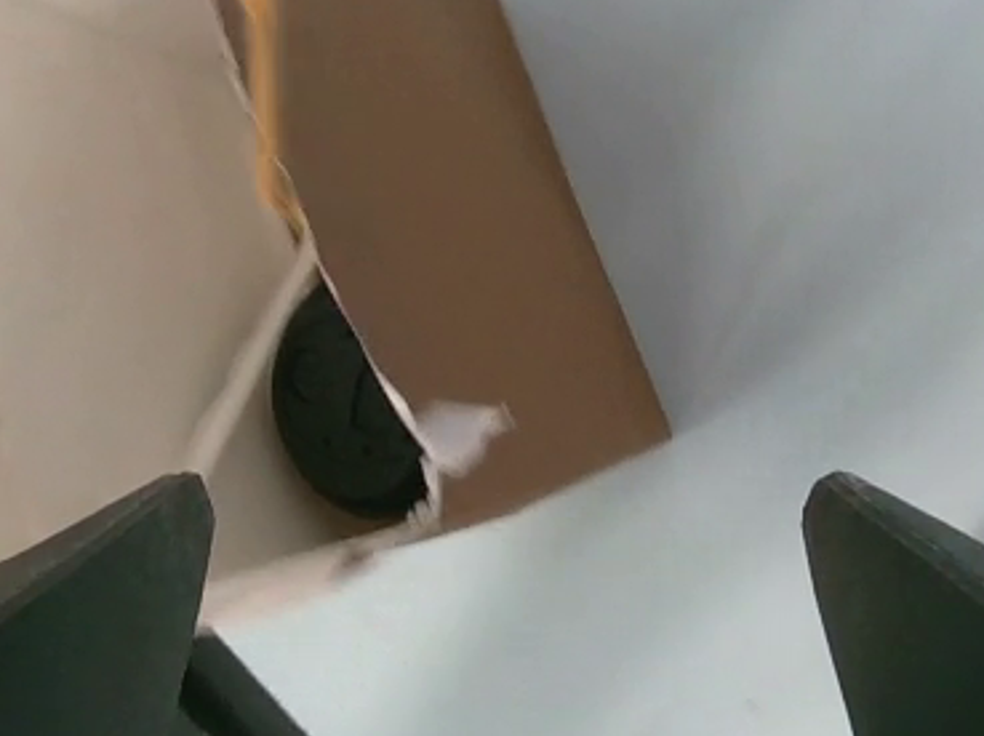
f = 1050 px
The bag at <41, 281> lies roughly 20.7 centimeters from the fingertips.
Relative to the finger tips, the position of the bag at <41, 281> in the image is higher.
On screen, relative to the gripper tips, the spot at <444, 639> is lower.
